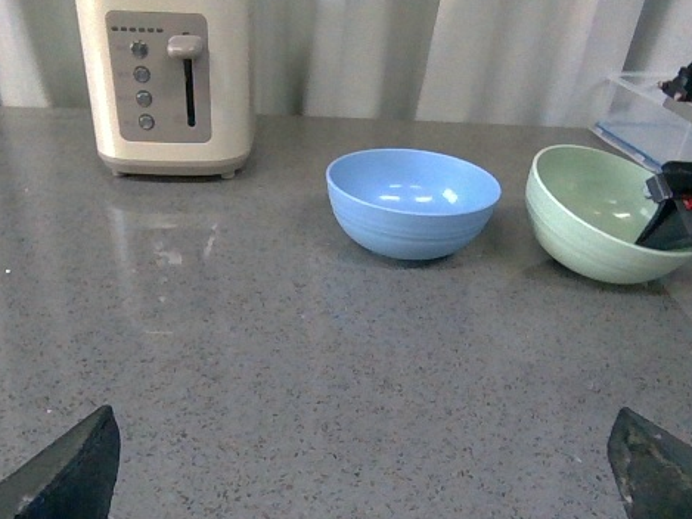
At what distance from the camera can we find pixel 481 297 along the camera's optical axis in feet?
1.394

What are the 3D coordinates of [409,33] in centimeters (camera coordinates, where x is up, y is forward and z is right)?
(29.2, 79.4, 8.1)

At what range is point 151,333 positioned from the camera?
14.06 inches

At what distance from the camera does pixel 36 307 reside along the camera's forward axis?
373mm

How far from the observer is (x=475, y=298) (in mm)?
422

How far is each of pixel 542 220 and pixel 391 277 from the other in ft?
0.377

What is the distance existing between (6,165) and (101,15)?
212 millimetres

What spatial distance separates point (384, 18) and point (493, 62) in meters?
0.160

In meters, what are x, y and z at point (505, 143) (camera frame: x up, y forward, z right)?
(0.144, 0.769, 0.199)

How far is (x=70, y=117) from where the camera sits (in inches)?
29.92

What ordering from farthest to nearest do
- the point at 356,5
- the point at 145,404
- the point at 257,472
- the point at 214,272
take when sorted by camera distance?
1. the point at 356,5
2. the point at 214,272
3. the point at 145,404
4. the point at 257,472

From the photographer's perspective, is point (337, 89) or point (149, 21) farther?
point (337, 89)

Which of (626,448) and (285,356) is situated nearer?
(626,448)

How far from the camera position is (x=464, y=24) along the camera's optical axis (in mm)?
766

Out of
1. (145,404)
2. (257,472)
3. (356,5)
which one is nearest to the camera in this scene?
(257,472)

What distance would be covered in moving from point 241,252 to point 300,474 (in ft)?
0.742

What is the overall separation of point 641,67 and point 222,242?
65.6 centimetres

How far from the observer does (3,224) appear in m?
0.476

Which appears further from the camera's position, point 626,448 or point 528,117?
point 528,117

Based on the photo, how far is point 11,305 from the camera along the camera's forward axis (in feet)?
1.221

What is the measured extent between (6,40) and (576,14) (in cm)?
71.6

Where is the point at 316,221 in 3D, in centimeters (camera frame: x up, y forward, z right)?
(3.2, 51.7, -2.6)

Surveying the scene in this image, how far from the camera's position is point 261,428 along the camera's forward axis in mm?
292
